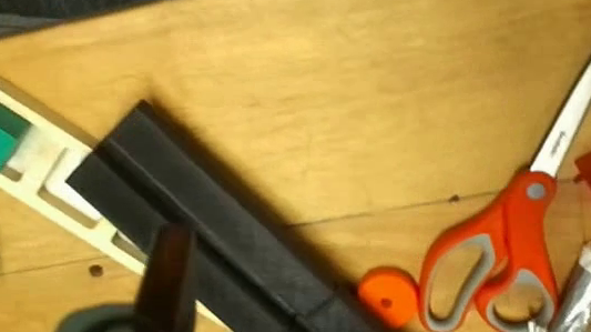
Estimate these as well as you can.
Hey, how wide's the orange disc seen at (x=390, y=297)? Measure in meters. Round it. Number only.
0.04
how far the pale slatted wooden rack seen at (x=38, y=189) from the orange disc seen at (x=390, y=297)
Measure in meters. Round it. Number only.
0.22
